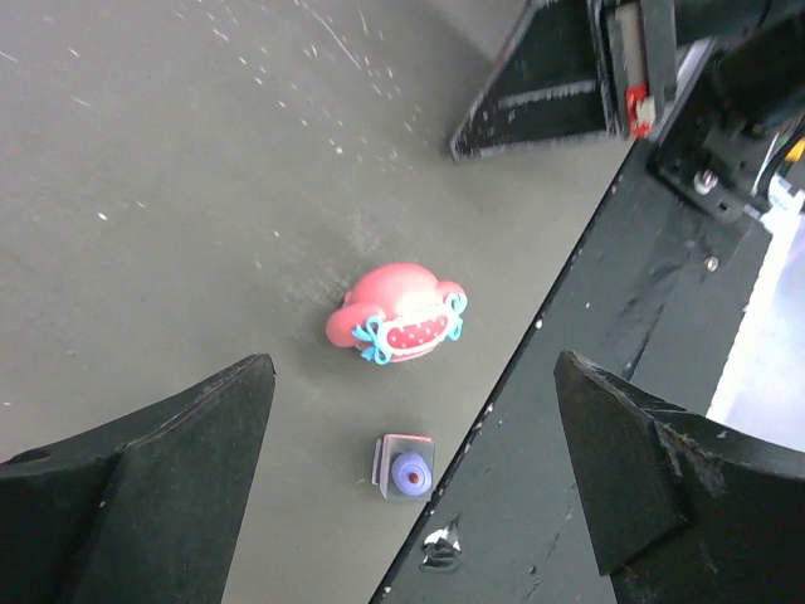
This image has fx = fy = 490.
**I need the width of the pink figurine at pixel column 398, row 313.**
It measures about 4.8 centimetres.

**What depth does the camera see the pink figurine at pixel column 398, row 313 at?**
Roughly 18.5 centimetres from the viewpoint.

